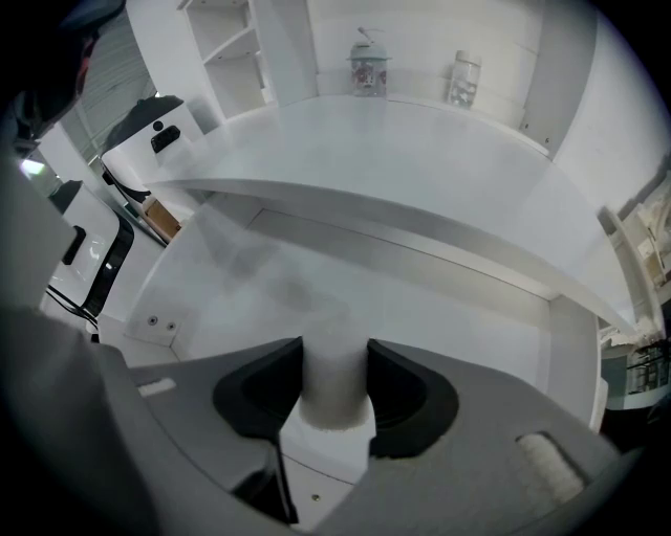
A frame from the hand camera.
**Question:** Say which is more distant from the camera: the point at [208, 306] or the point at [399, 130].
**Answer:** The point at [208, 306].

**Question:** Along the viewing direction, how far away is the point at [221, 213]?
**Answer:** 8 inches.

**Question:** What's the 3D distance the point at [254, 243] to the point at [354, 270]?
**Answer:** 7 inches.

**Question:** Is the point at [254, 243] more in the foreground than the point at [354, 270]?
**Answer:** No.

